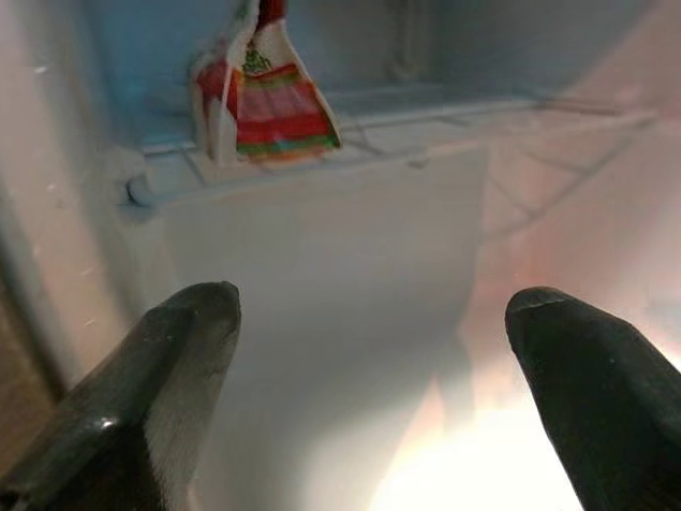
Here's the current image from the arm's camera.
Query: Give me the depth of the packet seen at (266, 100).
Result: 22.0 centimeters.
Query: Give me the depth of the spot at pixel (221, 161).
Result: 22.2 centimeters.
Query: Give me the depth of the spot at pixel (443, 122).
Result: 34.6 centimeters.
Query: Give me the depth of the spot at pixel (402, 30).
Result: 47.0 centimeters.
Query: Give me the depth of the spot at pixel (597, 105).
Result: 34.0 centimeters.
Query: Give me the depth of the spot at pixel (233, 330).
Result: 9.3 centimeters.
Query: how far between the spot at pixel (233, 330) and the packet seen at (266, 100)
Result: 15.9 centimeters.
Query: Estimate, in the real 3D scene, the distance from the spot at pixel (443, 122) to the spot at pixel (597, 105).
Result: 12.1 centimeters.
